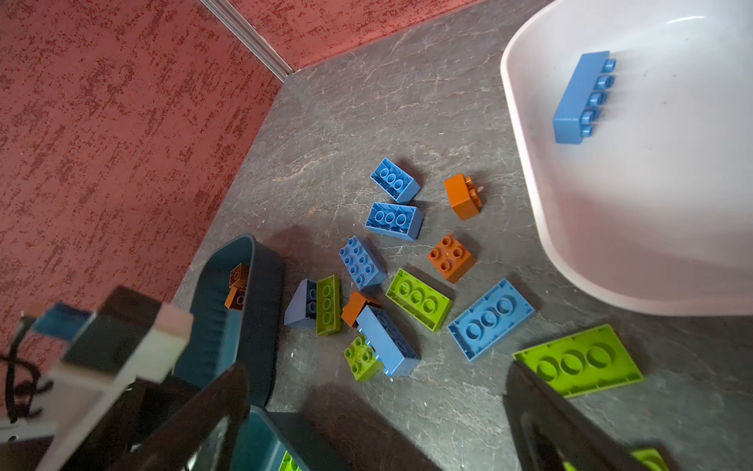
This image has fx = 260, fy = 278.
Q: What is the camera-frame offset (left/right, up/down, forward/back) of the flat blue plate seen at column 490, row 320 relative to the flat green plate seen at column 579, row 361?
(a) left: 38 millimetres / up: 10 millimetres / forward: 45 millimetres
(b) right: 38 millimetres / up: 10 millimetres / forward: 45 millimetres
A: (a)
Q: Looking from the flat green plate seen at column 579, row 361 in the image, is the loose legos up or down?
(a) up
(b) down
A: (a)
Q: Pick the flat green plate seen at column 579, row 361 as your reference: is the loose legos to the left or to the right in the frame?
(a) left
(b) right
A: (a)
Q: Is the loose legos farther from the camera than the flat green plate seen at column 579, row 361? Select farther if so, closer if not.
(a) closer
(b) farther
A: (b)
